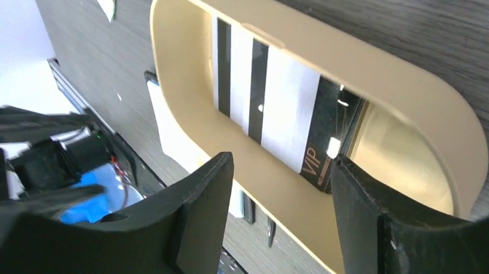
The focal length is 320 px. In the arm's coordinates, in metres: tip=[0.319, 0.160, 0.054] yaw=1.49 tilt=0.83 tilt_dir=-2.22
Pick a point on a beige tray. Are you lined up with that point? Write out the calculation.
Beige tray: pixel (425, 117)
Going straight down, the gripper lands at: (316, 138)
Offset right in the picture ≈ 0.060 m
Offset up in the picture ≈ 0.041 m
Picture right, in the arm's axes = (cos(yaw), sin(yaw)) = (cos(1.49), sin(1.49)) = (0.081, 0.997)
Picture up, in the arm's axes = (-sin(yaw), cos(yaw)) = (-0.997, 0.081)
Move = offset right × picture right + offset up × picture up = 0.060 × (0.081, 0.997) + 0.041 × (-0.997, 0.081) = (-0.036, 0.063) m
New position = tip + move = (0.319, 0.160) + (-0.036, 0.063) = (0.283, 0.223) m
Length of the move = √((-0.036)² + 0.063²) = 0.073 m
Lined up (within 0.02 m)? 0.073 ≥ 0.02, so no
